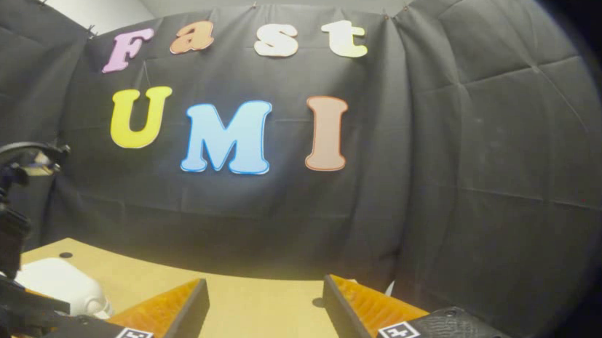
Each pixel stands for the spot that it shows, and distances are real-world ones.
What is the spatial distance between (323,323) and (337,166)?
58.0cm

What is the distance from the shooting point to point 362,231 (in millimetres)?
813

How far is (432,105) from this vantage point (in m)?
0.75

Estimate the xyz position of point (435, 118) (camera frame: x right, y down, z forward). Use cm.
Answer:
(50.6, -21.0, 73.5)

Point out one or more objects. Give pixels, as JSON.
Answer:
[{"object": "suitcase", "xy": [60, 283]}]

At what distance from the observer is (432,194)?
0.71m

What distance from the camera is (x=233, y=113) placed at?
2.656 ft

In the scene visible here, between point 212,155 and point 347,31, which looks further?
point 347,31

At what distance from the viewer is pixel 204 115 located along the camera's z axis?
2.630 ft

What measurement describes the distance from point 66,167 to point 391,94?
5.108 feet

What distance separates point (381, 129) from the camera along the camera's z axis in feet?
2.73

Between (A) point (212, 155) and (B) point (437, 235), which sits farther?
(A) point (212, 155)

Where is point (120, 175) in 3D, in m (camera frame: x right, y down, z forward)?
(-0.748, 0.025, 0.755)

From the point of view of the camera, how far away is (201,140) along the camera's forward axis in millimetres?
795

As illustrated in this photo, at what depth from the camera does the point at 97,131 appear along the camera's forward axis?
0.75 metres

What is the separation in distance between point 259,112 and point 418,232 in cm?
76.2

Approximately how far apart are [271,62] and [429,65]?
65.1 cm
